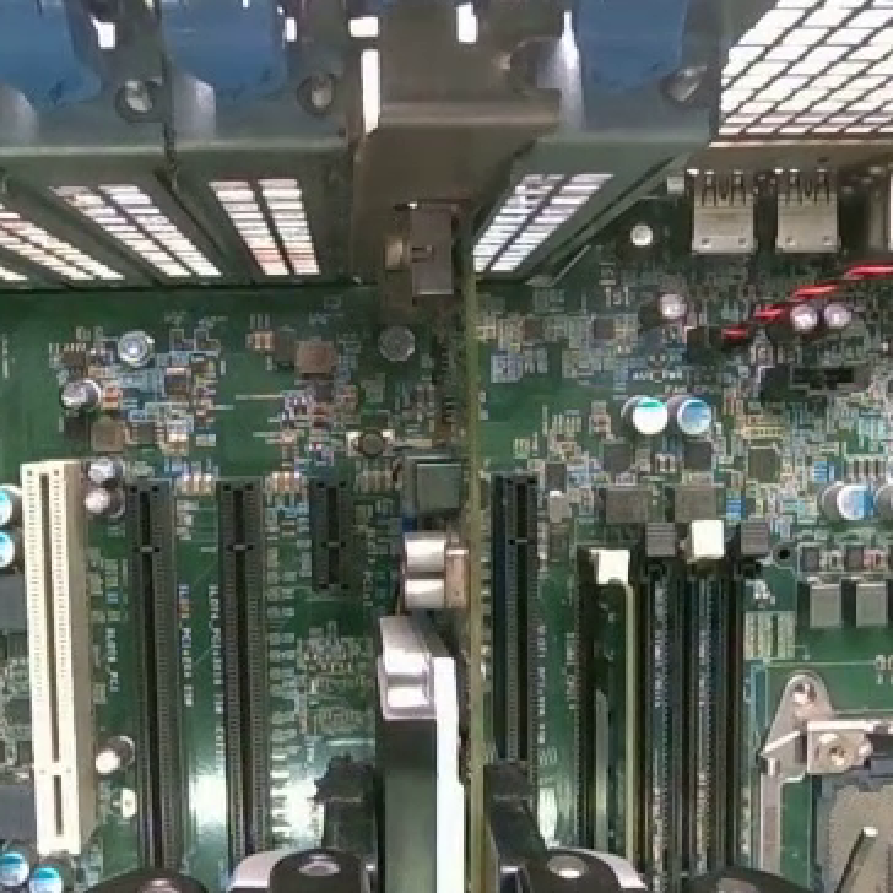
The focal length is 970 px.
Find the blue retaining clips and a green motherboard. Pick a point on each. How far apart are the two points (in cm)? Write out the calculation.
Blue retaining clips: at (231, 20), depth ≈ 9.7 cm
Green motherboard: at (278, 364), depth ≈ 21.8 cm
Difference across the image ≈ 2.2 cm
Depth difference = 21.8 - 9.7 = 12.1 cm
Total distance = sqrt(difference across the image^2 + depth difference^2) = sqrt(2.2^2 + 12.1^2) = 12.3 cm
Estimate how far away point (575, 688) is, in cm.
22.3
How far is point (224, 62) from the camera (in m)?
0.101
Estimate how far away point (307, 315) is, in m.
0.218
